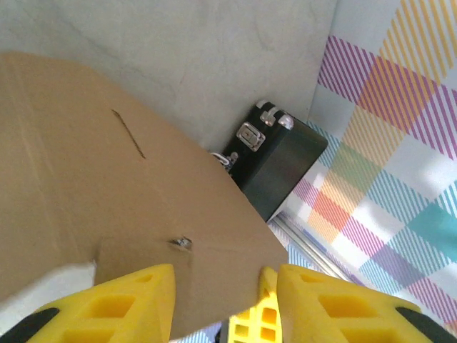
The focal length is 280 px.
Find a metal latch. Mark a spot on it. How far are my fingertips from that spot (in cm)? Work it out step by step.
Where the fingertips would meet: pixel (226, 278), depth ≈ 9.3 cm
Metal latch: pixel (248, 133), depth ≈ 39.1 cm
Ahead = object depth − fingertip depth = 39.1 − 9.3 = 29.8 cm
Right of the fingertips ≈ 3.2 cm
Down from the fingertips ≈ -8.9 cm
Distance = √(ahead² + right² + down²) = √(29.8² + 3.2² + (-8.9)²) = 31.3 cm
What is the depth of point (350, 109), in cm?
46.8
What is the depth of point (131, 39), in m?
0.232
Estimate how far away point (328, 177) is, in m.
0.615
